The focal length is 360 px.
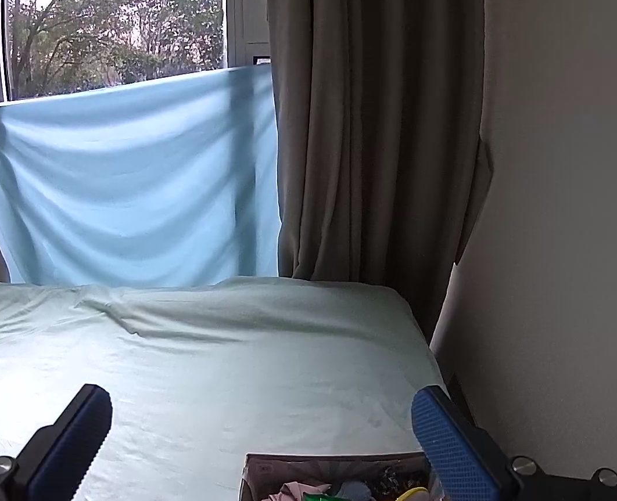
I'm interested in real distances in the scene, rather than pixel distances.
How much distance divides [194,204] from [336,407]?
2.565ft

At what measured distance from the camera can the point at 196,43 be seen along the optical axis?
90.7cm

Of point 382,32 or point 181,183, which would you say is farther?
point 181,183

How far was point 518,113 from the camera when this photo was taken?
2.248 feet

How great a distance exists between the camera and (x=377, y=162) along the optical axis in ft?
3.053

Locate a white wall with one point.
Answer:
[607, 240]

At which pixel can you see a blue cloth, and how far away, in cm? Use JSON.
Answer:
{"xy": [119, 182], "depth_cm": 104.8}

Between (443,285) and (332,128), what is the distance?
0.602 meters

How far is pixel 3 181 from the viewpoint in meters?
0.959

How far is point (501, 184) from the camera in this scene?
2.618ft

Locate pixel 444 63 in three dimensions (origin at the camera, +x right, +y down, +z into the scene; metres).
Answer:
(0.351, -0.469, 0.759)

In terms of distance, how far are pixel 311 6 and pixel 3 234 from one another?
4.546ft

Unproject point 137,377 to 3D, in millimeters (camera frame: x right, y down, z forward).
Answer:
(-380, 283, 700)

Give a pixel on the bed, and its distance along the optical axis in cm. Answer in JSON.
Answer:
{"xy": [142, 356], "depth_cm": 75.5}

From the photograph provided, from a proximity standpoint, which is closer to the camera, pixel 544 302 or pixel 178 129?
pixel 544 302

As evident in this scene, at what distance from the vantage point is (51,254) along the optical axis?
112.0cm

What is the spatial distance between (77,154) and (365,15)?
3.172ft

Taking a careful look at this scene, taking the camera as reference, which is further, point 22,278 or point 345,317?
point 22,278

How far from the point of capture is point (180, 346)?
0.795m

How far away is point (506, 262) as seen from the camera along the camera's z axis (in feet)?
2.580
